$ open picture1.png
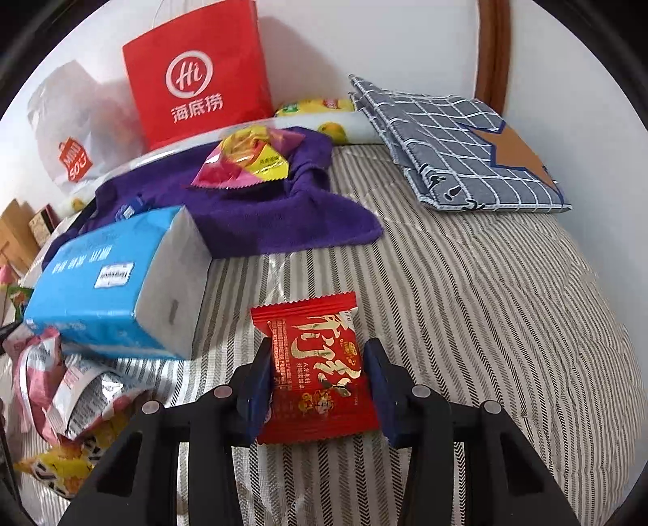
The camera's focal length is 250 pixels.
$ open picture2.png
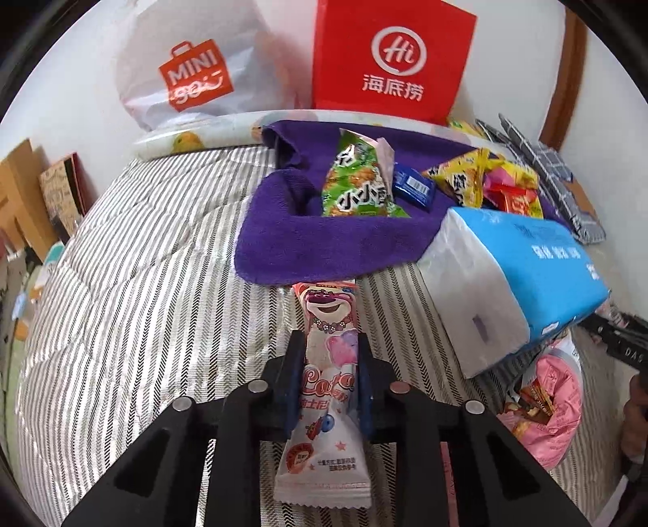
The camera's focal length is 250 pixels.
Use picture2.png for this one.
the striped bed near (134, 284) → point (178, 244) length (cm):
4.7
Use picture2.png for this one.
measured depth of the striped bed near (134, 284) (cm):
13.7
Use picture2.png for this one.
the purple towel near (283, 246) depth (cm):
13.5
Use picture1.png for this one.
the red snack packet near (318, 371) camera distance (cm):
10.1
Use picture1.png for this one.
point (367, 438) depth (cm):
9.5
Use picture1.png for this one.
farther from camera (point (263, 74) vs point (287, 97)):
point (287, 97)
